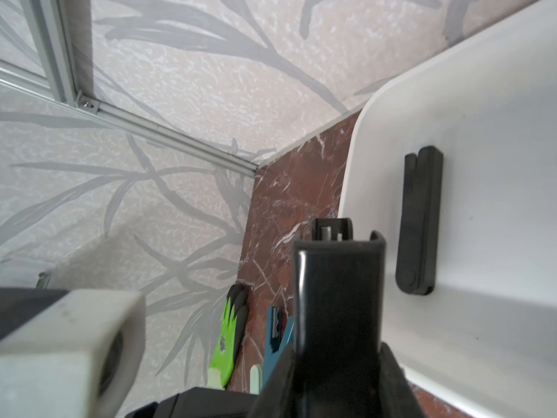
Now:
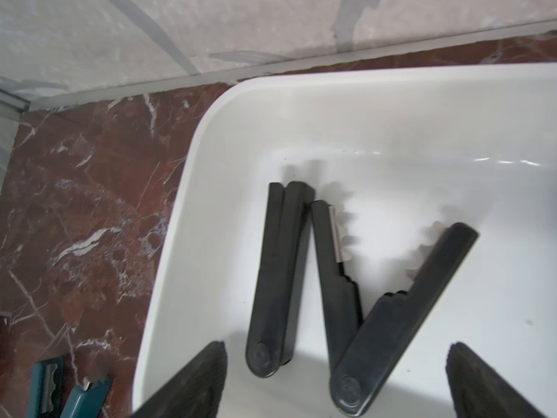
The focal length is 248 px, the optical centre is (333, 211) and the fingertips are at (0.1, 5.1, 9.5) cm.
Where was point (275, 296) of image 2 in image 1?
[415, 222]
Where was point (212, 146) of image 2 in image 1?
[365, 138]
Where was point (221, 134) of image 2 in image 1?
[370, 128]
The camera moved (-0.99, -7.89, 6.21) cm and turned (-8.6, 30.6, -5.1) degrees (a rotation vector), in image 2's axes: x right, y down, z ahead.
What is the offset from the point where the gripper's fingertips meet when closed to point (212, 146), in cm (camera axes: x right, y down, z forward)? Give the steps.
In image 1: (365, 138)
Lens distortion: small
With the camera's turn undone = (365, 138) rotated by (8.6, -30.6, 5.1) degrees = (234, 84)
Shift in y = 84 − 146 = -62 px
Pixels from centre = 84 − 211 = -127 px
Depth = (focal length × move down − pixels from centre × move ahead) ÷ shift = (248 × (-7.89) − (-127) × 6.21) ÷ (-62) = (-1956.72 − (-788.67)) ÷ (-62) = -1168.05 ÷ (-62) = 18.8 cm
Right of the camera ≈ -9.2 cm
Down from the camera ≈ -4.7 cm
Offset = (right, down, depth) − fingertips = (-9.2, -4.7, 18.8) − (0.1, 5.1, 9.5) = (-9.3, -9.8, 9.3) cm
Is that point where the fingertips would close? no
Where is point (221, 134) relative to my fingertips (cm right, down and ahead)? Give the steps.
In image 1: (370, 128)
Lens distortion: small
With the camera's turn undone = (370, 128) rotated by (8.6, -30.6, 5.1) degrees = (241, 74)
Shift in y = 74 − 134 = -60 px
Pixels from centre = 74 − 211 = -137 px
Depth = (focal length × move down − pixels from centre × move ahead) ÷ shift = (248 × (-7.89) − (-137) × 6.21) ÷ (-60) = (-1956.72 − (-850.77)) ÷ (-60) = -1105.95 ÷ (-60) = 18.4 cm
Right of the camera ≈ -8.4 cm
Down from the camera ≈ -5.4 cm
Offset = (right, down, depth) − fingertips = (-8.4, -5.4, 18.4) − (0.1, 5.1, 9.5) = (-8.5, -10.5, 8.9) cm
Is that point where the fingertips would close? no
